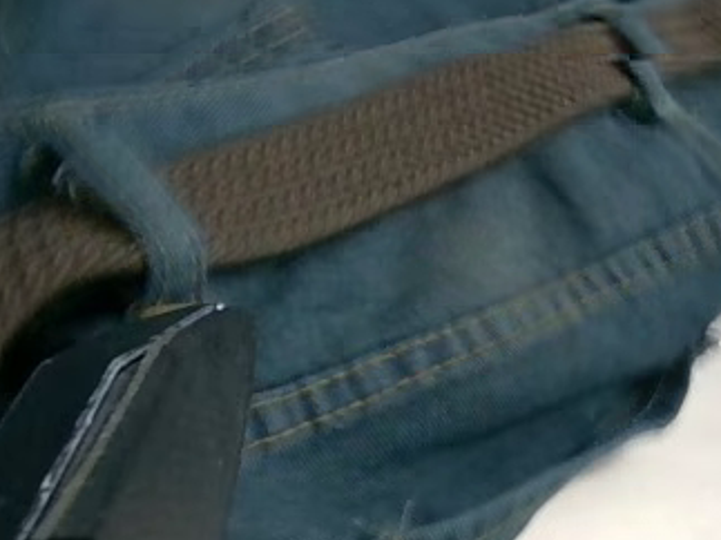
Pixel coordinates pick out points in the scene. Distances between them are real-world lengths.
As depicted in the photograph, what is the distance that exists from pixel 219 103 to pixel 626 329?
10.1 cm

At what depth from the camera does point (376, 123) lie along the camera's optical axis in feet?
0.633

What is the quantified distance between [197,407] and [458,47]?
6.11 inches

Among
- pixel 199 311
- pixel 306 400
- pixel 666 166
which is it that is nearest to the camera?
pixel 199 311

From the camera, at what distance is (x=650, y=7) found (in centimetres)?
24.9

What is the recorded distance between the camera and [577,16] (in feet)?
0.782

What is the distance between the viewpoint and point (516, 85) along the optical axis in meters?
0.215

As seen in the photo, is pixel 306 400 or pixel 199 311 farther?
pixel 306 400

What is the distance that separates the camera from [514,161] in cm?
21.0

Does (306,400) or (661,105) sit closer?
(306,400)

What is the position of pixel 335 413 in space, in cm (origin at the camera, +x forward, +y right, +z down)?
(16.3, -0.4, 2.6)

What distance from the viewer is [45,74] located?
0.567 feet

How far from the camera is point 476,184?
20.3 cm

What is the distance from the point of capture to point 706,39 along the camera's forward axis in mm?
251

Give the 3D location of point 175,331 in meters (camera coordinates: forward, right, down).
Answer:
(0.080, -0.016, 0.005)

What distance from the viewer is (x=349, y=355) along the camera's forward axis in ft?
0.558

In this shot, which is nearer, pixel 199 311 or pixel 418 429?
pixel 199 311

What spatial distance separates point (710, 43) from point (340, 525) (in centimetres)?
18.0

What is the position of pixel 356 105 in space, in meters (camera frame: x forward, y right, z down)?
(0.194, -0.001, -0.035)

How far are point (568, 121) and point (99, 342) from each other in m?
0.162

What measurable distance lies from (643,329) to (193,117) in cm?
11.0

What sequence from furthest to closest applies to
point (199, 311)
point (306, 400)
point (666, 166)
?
point (666, 166), point (306, 400), point (199, 311)

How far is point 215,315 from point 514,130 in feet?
0.432
